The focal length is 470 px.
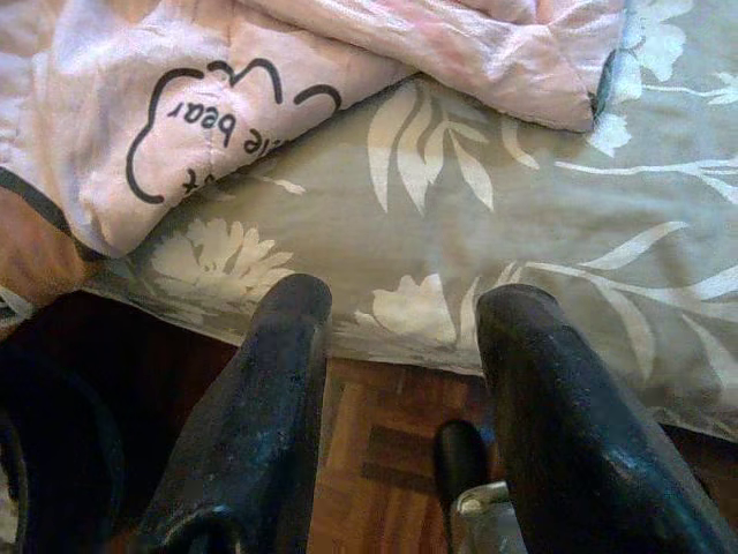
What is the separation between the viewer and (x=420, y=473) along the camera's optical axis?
0.653 m

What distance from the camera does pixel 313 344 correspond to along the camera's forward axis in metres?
0.073

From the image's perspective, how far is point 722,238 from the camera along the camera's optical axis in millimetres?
258

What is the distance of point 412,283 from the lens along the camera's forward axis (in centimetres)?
28.7

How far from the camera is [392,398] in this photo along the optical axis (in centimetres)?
67.8

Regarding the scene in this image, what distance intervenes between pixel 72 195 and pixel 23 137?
52 mm

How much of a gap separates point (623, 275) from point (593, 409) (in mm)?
235

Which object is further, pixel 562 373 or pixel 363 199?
pixel 363 199

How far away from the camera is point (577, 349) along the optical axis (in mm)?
71

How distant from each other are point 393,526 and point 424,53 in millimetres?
610

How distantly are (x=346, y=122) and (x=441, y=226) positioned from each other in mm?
86

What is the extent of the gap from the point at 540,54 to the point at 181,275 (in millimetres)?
259

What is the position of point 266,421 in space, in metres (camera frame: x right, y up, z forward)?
(-0.013, -0.018, 0.058)

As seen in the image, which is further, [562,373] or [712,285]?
[712,285]

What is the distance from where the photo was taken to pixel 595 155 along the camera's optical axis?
0.270 meters

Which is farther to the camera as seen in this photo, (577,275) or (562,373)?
(577,275)

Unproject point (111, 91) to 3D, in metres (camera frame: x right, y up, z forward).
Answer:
(-0.147, 0.105, 0.264)

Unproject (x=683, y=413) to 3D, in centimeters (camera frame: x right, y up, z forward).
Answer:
(20.3, -8.9, 29.5)

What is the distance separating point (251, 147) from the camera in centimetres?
26.6

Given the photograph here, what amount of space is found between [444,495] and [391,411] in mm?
134

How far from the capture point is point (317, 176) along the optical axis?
284 millimetres
